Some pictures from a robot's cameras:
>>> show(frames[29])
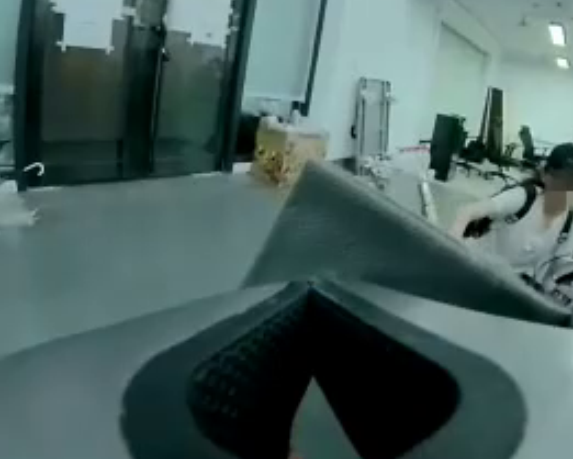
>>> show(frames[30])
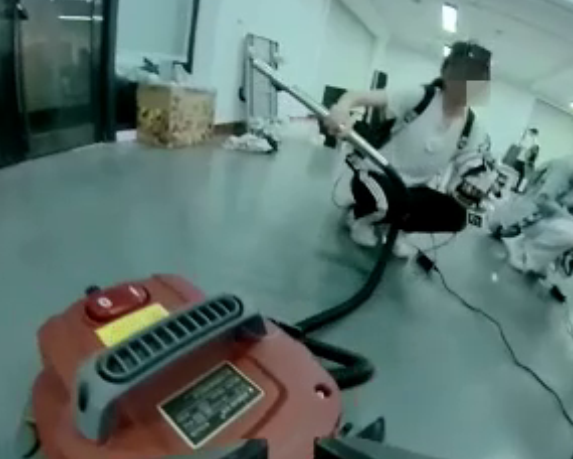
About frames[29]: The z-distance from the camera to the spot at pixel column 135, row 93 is 7ft.
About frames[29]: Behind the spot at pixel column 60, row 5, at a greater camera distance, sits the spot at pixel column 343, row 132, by 6ft.
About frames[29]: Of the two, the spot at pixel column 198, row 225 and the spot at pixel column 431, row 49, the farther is the spot at pixel column 431, row 49.
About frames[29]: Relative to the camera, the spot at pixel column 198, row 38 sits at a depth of 7ft.
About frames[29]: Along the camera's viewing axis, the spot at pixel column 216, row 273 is 6ft out.
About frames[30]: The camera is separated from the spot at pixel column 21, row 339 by 2ft.
